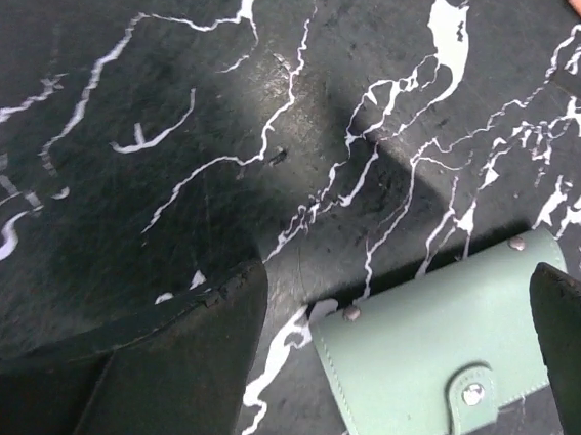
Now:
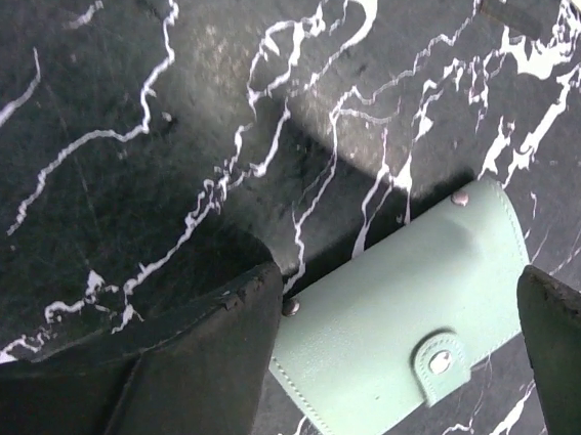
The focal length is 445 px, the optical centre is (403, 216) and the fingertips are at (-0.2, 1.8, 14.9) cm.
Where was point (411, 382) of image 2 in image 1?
[442, 408]
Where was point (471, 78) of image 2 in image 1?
[537, 138]
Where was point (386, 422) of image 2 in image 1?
out of view
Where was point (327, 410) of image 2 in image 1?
[366, 422]
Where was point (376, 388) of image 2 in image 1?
[410, 408]
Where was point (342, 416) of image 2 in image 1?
[375, 429]
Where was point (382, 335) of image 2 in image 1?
[424, 356]
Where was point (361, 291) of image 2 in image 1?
[412, 311]
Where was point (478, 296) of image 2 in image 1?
[516, 336]
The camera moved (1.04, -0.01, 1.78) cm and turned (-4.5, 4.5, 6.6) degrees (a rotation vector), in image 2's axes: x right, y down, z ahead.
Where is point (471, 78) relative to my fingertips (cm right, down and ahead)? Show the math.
Match in image 1: (537, 138)
Lens distortion: small
Without the rotation = (537, 138) rotated by (4.5, -4.5, -6.6) degrees = (490, 90)
Disparity in x = 490 - 471 = 19 px
Pixels from centre = 490 - 403 = 87 px
Depth = (focal length · move right - pixels from centre · move ahead) / disparity = (445 · 1.04 - 87 · 1.78) / 19 = (462.8 - 154.86) / 19 = 307.94 / 19 = 16.2 cm
Right of the camera = (x - centre x) · depth / focal length = (471 - 403) · 16.2 / 445 = 2.5 cm
Down from the camera = (y - centre y) · depth / focal length = (78 - 216) · 16.2 / 445 = -5.0 cm
From the fingertips = (right, down, depth) - fingertips = (2.5, -5.0, 16.2) - (-0.2, 1.8, 14.9) = (2.7, -6.8, 1.3) cm
Between the fingers? no
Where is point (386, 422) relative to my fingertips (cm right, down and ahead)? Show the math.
Match in image 1: out of view, so can't triangulate
Depth by eye ≈ 17.7 cm
Right of the camera = (x - centre x) · depth / focal length = (386 - 403) · 17.7 / 445 = -0.7 cm
Down from the camera = (y - centre y) · depth / focal length = (422 - 216) · 17.7 / 445 = 8.2 cm
From the fingertips = (right, down, depth) - fingertips = (-0.7, 8.2, 17.7) - (-0.2, 1.8, 14.9) = (-0.5, 6.4, 2.8) cm
Between the fingers? no
